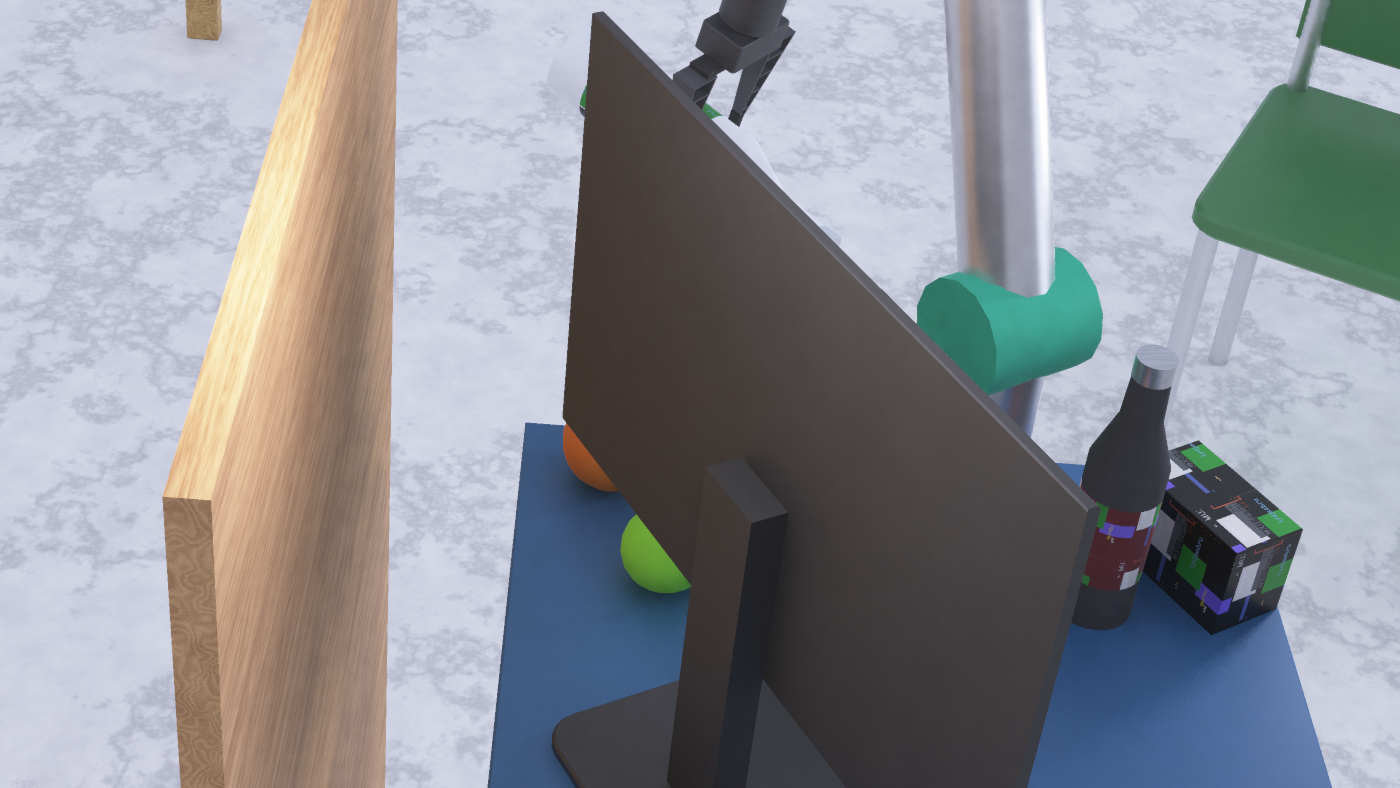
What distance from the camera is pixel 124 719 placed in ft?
8.31

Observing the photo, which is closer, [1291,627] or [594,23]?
[594,23]

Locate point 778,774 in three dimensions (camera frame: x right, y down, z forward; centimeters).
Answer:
(5.3, 25.6, 151.2)

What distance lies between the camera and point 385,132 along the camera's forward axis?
1.58 metres

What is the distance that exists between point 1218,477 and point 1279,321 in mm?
1783

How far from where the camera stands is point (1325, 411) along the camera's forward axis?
3233 millimetres

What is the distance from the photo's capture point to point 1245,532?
1652mm

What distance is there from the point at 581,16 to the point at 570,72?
6.641 feet

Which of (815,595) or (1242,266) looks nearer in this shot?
(815,595)

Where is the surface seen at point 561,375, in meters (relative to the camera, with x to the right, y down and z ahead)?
(-0.193, -0.026, 3.127)

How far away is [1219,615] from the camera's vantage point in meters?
1.67

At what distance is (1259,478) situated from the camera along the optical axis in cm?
309.1

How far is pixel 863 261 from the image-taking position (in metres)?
3.43

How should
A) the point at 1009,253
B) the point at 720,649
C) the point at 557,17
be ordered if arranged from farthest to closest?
the point at 557,17
the point at 1009,253
the point at 720,649

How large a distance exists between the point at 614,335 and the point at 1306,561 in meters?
1.73

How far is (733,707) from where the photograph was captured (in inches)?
54.85

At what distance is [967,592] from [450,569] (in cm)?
169.3
